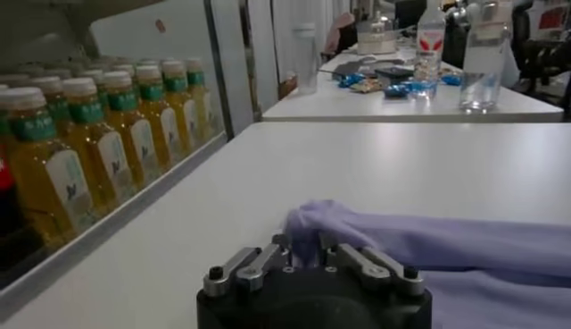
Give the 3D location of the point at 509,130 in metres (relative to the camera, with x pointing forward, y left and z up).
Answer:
(0.464, -0.357, 0.061)

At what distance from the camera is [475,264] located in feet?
0.791

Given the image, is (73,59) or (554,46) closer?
(73,59)

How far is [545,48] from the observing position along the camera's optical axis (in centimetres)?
286.4

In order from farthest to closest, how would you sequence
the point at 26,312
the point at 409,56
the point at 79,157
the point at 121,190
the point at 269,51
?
the point at 269,51, the point at 409,56, the point at 121,190, the point at 79,157, the point at 26,312

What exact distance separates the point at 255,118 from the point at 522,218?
0.582 m

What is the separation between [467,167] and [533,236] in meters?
0.142

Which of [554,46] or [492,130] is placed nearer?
[492,130]

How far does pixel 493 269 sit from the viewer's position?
243 millimetres

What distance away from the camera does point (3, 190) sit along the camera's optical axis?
1.185 ft

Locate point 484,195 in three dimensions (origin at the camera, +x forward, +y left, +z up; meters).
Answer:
(0.306, -0.208, -0.027)

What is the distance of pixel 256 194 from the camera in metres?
0.349

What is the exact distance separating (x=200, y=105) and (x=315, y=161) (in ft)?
1.232

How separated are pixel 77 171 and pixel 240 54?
2.004 m

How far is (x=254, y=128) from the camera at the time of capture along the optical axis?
23.14 inches

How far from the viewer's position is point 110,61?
0.624 metres

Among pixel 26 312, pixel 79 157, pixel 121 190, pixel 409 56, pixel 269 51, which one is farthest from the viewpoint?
pixel 269 51

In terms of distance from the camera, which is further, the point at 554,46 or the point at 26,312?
the point at 554,46

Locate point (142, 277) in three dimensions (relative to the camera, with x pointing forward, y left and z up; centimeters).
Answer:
(23.9, 11.8, -8.8)

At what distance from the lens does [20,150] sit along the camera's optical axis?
0.351 meters

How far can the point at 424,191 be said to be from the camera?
32.4 cm

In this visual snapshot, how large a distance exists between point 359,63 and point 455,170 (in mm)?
1184

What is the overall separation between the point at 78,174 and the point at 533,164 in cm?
58.9
